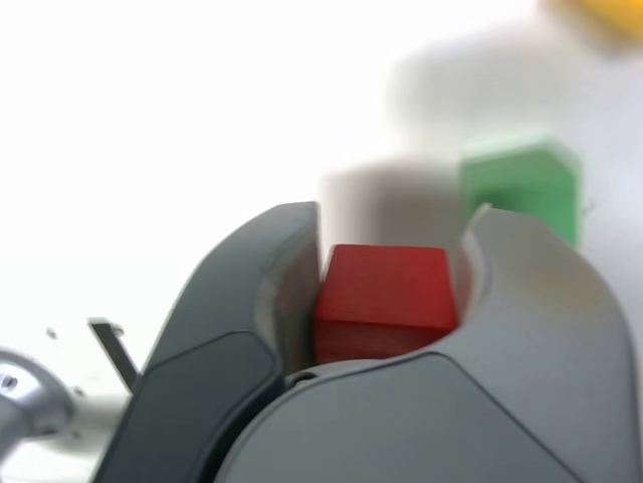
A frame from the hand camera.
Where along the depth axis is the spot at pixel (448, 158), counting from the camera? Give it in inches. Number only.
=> 7.6
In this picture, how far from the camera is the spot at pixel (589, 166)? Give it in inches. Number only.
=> 7.2
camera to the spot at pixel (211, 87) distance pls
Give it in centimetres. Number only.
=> 19.4
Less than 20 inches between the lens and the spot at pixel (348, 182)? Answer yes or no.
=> Yes
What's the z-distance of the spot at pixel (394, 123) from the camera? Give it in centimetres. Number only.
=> 18.8
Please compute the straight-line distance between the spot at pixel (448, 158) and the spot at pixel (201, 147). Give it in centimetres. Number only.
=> 12.9
